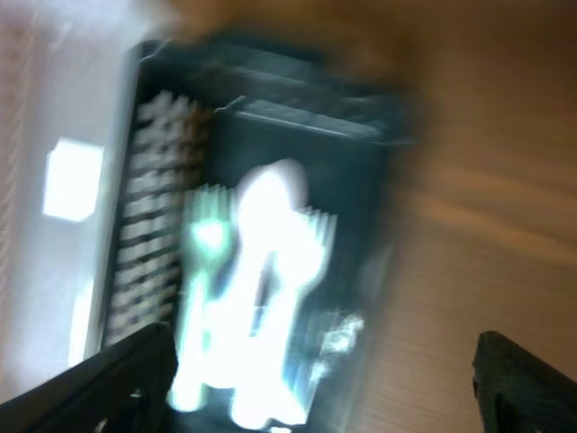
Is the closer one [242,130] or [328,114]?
[328,114]

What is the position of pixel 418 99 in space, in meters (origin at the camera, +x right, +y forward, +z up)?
(0.083, 0.240, 0.074)

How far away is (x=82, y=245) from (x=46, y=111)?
95 millimetres

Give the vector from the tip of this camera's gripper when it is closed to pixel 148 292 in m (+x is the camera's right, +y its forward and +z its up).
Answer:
(-0.090, 0.143, -0.011)

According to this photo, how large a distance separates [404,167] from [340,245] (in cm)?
6.6

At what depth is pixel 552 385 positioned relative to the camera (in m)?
0.063

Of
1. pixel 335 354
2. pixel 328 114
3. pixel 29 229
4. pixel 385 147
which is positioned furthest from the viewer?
pixel 29 229

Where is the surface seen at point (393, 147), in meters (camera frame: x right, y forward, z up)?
(0.068, 0.246, 0.045)

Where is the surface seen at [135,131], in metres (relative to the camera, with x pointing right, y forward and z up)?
(-0.071, 0.189, 0.040)

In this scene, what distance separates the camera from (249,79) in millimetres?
183

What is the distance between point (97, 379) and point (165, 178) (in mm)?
165

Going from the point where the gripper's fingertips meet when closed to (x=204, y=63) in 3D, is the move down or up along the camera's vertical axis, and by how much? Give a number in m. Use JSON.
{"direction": "up", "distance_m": 0.100}

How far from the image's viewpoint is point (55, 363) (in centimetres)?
30.6

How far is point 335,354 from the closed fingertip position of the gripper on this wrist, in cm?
19.0

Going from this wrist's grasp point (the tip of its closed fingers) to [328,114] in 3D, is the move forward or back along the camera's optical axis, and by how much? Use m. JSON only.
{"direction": "forward", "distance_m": 0.131}

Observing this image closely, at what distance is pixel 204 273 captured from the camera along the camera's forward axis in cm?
26.1

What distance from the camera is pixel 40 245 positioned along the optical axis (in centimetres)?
29.3

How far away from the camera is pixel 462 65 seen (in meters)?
0.233

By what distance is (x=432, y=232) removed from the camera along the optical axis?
25.0 centimetres

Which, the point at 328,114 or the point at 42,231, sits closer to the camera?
the point at 328,114

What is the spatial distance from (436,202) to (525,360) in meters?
0.185

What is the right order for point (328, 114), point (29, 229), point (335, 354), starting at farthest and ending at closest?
1. point (29, 229)
2. point (335, 354)
3. point (328, 114)

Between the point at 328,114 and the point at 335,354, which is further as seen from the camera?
the point at 335,354

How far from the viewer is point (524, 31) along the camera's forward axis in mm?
224

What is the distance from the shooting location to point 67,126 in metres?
0.278

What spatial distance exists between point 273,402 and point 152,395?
0.713 ft

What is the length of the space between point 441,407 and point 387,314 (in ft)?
0.257
